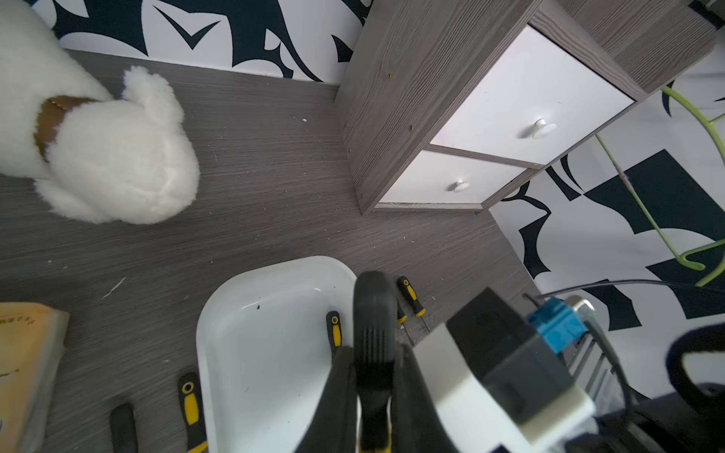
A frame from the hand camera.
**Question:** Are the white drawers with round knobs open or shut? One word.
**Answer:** Shut

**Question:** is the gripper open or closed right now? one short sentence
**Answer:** The gripper looks closed.

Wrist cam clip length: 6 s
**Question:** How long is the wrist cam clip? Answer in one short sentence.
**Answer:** The clip is 6 s long.

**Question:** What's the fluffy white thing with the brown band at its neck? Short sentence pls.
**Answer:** It's a white plush toy.

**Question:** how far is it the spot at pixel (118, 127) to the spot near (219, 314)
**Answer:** 18.2 centimetres

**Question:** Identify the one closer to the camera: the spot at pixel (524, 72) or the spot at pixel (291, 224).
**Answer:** The spot at pixel (524, 72)

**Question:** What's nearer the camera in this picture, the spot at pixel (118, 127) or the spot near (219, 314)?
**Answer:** The spot at pixel (118, 127)

